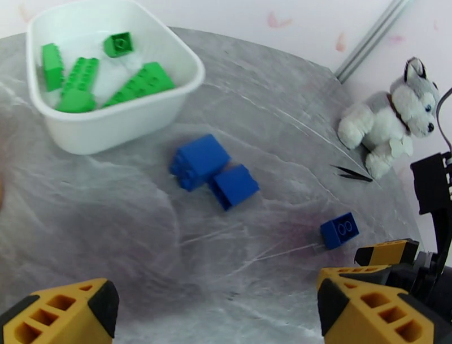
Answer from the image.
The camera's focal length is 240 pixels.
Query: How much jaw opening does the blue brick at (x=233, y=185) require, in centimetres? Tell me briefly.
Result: About 4.0 cm across.
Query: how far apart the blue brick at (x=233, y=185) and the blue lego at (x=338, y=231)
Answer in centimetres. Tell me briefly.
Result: It comes to 13.3 cm.
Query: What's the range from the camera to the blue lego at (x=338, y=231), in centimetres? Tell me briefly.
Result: That's 23.8 cm.
